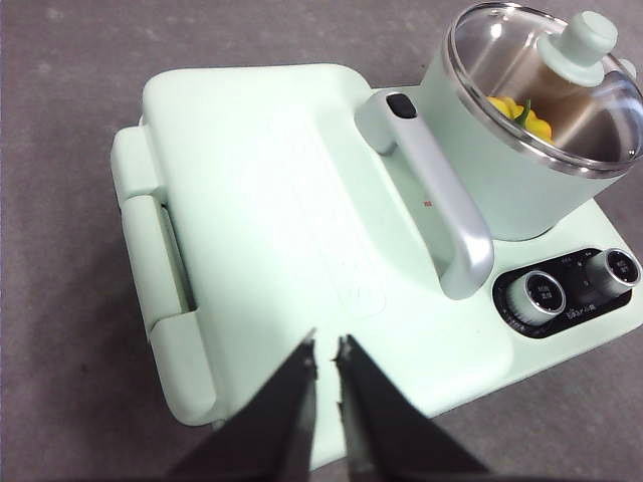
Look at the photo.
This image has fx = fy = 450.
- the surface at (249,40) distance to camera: 471 mm
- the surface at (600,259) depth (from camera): 349 mm
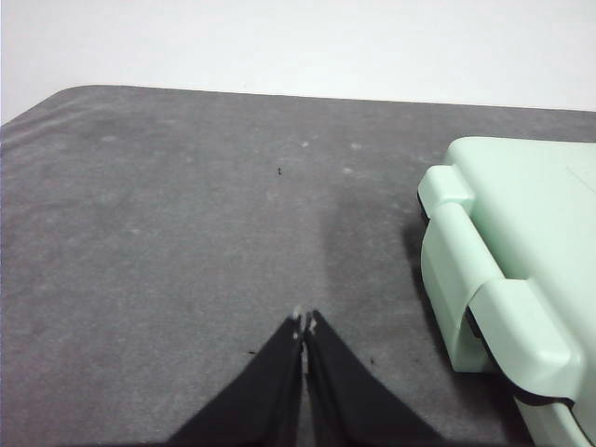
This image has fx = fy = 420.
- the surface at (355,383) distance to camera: 81 mm
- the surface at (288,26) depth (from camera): 635 mm
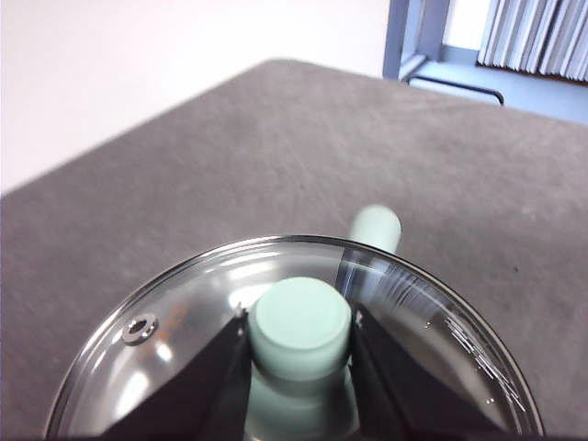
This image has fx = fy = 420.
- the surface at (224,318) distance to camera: 175 mm
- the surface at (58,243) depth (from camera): 426 mm
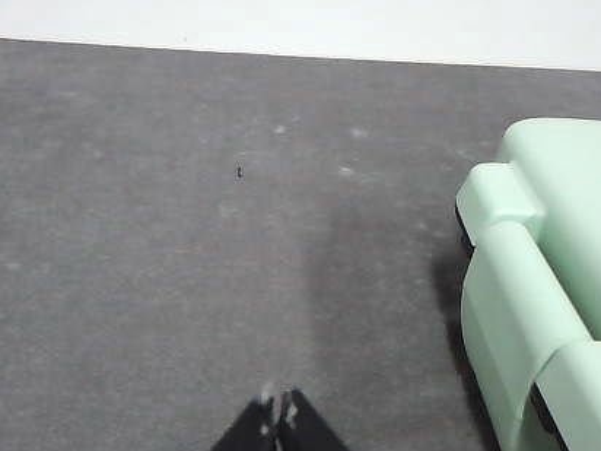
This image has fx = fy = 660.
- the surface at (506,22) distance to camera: 697 mm
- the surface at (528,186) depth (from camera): 292 mm
